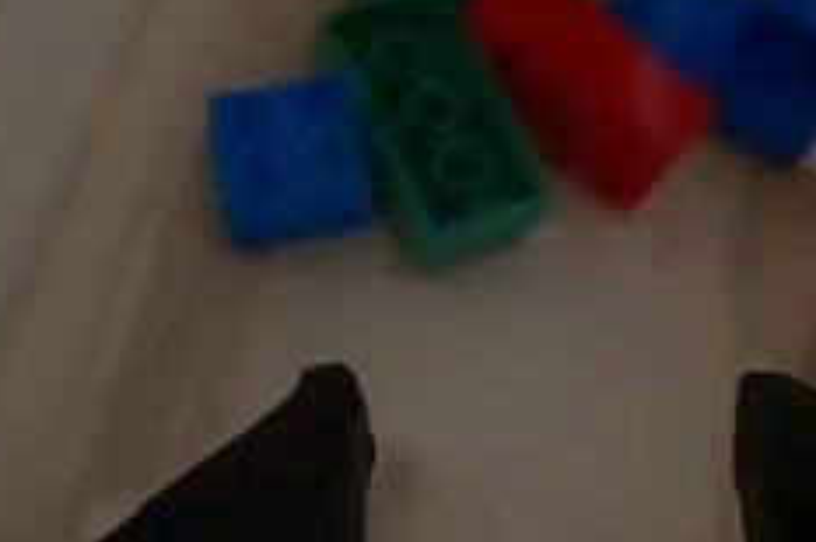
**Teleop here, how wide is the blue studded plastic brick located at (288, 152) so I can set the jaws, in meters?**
Close to 0.033 metres.

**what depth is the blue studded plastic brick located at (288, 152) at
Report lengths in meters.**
About 0.256 metres from the camera.

